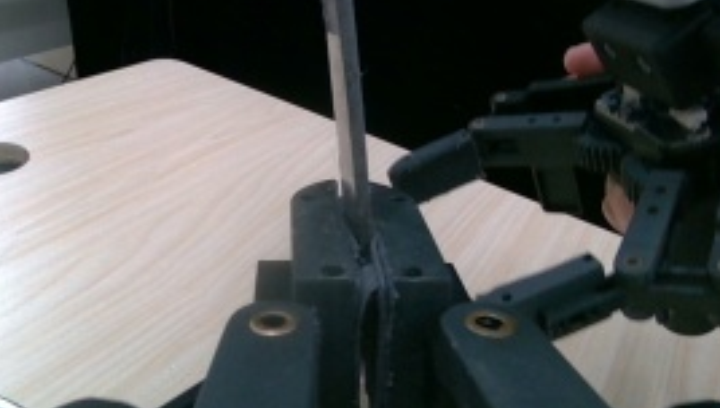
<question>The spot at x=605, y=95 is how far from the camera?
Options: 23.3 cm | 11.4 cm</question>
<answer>23.3 cm</answer>
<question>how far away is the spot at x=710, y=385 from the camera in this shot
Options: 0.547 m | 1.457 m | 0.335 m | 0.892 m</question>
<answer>0.335 m</answer>
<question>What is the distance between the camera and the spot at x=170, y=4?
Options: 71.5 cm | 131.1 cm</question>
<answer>131.1 cm</answer>
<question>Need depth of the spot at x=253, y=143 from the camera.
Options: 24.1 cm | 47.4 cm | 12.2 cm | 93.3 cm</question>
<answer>47.4 cm</answer>
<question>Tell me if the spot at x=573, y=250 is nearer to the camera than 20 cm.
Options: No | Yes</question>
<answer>No</answer>
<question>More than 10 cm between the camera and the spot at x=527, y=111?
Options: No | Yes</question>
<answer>Yes</answer>
